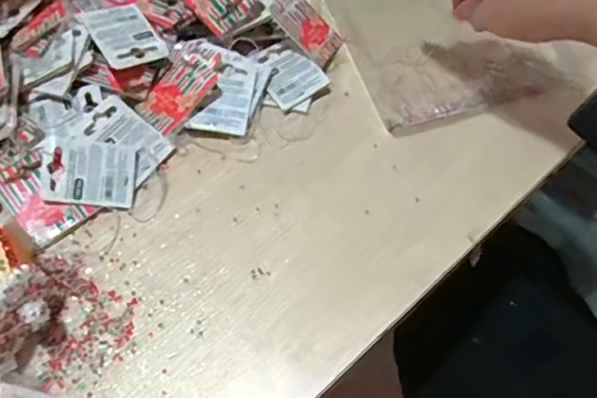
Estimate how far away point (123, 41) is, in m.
0.389
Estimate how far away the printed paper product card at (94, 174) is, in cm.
36.9
